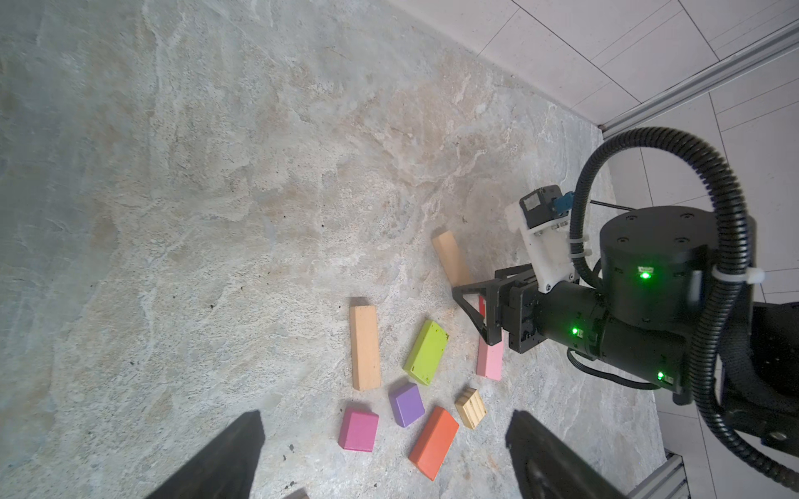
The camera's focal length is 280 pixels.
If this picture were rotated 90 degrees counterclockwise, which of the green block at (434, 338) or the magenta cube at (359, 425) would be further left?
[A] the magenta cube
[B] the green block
[B] the green block
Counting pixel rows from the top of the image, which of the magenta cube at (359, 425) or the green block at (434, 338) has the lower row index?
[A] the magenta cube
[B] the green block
[B] the green block
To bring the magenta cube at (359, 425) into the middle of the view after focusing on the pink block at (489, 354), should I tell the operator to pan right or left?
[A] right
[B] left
[B] left
